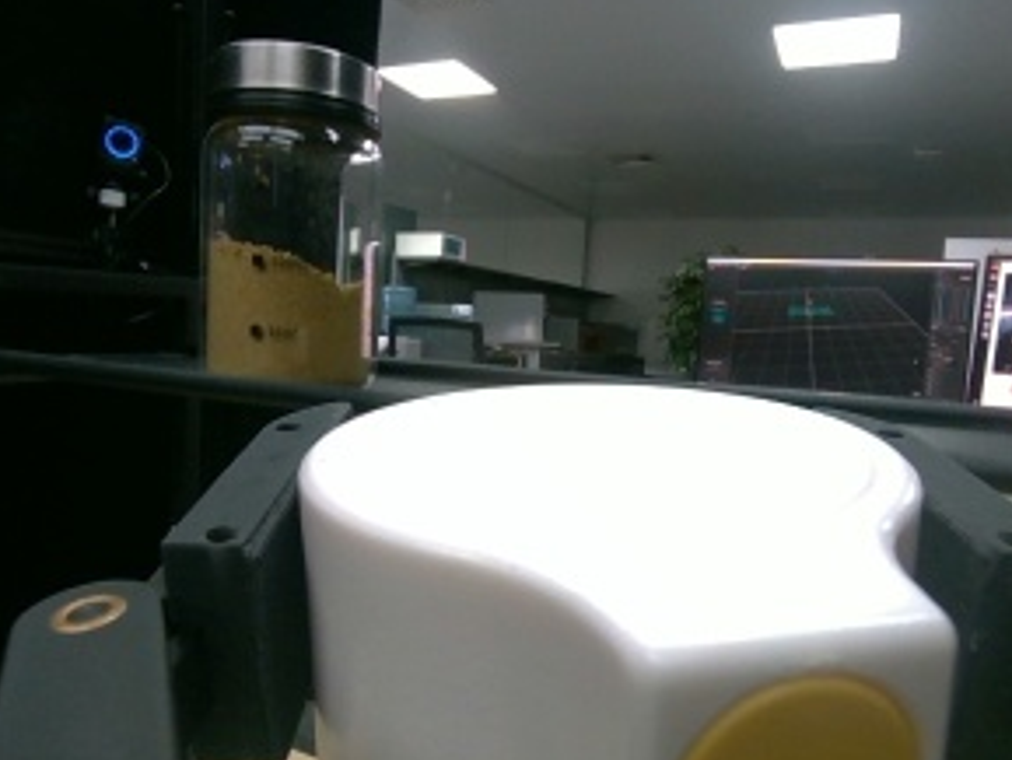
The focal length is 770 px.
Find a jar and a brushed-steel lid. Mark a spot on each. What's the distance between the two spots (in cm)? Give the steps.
Jar: at (288, 180), depth: about 21.8 cm
Brushed-steel lid: at (253, 64), depth: about 21.5 cm
Difference in the image plane: about 3.3 cm
Depth difference = 21.8 - 21.5 = 0.3 cm
Total distance = sqrt(difference in the image plane^2 + depth difference^2) = sqrt(3.3^2 + 0.3^2) = 3.3 cm
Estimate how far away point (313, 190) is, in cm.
21.9
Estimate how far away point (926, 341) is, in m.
1.77
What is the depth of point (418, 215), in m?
5.22
